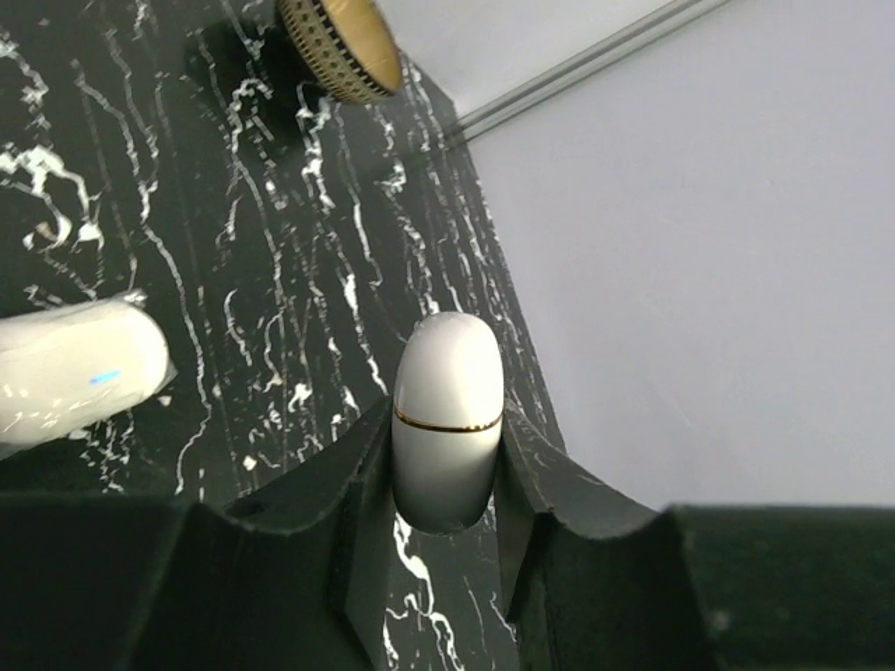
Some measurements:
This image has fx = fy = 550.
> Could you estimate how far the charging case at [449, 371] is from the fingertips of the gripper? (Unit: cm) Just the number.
4.2
